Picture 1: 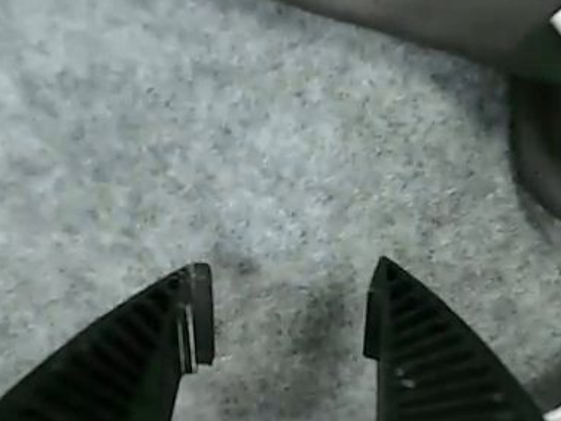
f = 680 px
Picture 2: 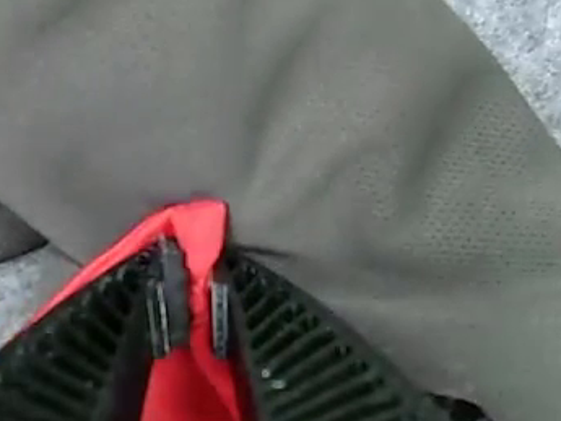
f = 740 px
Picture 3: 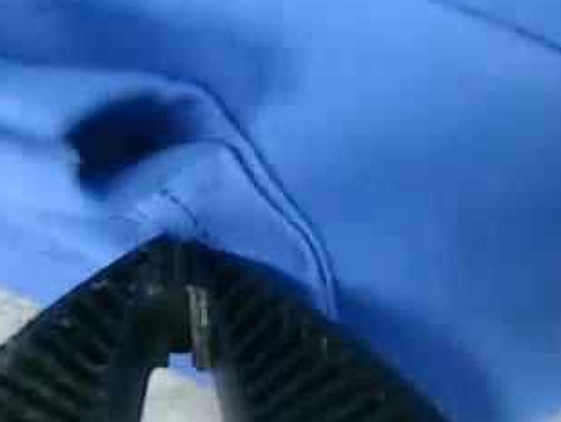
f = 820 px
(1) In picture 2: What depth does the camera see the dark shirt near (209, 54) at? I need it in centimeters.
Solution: 12.8
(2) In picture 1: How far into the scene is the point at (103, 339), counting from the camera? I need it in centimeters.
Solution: 10.5
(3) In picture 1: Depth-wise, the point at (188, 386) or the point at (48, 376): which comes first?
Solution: point at (48, 376)
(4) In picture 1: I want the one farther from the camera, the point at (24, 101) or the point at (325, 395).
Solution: point at (325, 395)
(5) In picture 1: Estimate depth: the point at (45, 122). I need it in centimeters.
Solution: 11.4
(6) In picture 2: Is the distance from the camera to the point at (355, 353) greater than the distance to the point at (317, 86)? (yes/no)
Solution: no
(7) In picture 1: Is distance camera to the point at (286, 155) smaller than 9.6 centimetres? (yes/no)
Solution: no
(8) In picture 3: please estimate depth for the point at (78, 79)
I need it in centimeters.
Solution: 10.3
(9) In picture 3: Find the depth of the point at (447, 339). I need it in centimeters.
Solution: 12.5
